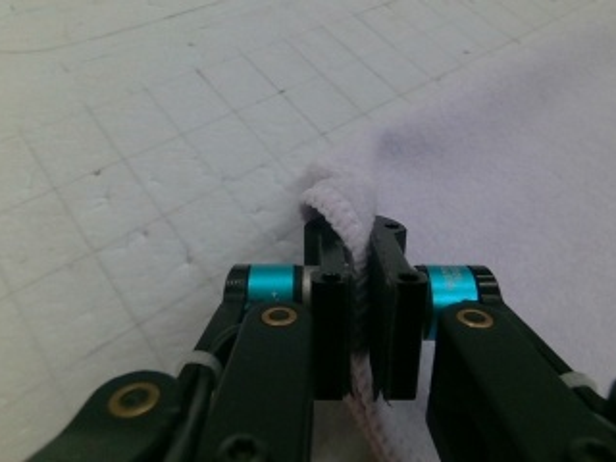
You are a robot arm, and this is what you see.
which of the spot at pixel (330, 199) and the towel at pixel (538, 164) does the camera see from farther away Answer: towel at pixel (538, 164)
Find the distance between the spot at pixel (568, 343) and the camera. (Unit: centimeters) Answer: 10.1
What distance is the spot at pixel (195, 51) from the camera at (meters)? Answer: 0.155
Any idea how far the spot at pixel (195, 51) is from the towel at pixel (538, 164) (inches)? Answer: 5.2
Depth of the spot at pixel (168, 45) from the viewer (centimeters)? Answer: 15.4
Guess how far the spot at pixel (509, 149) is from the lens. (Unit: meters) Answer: 0.153
